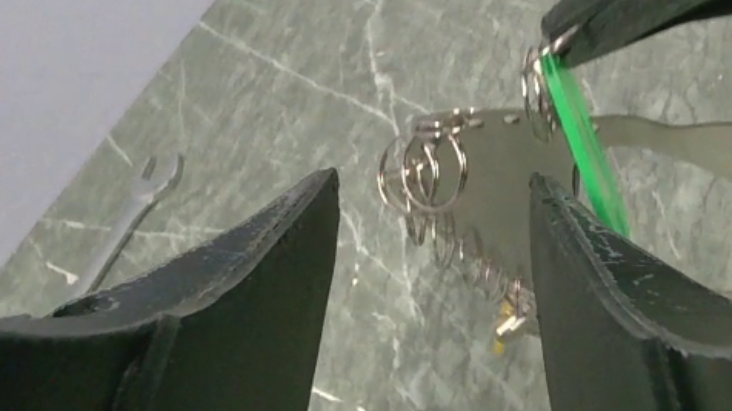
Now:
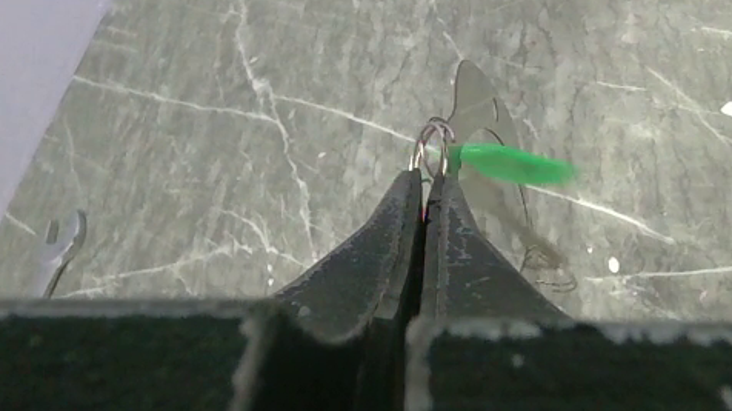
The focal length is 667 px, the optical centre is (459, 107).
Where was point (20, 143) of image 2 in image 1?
[136, 73]
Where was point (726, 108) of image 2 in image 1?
out of view
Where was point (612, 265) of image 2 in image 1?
hidden
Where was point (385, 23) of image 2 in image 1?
[523, 54]
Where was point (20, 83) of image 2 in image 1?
[151, 17]
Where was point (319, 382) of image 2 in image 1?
on the gripper
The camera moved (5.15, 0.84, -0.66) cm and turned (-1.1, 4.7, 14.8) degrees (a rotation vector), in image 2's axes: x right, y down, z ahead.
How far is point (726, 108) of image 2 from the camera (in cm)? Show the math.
In image 1: out of view, so can't triangulate
Estimated depth: about 36.3 cm
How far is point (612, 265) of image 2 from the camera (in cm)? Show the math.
In image 1: hidden, so can't triangulate
Estimated depth: about 34.7 cm
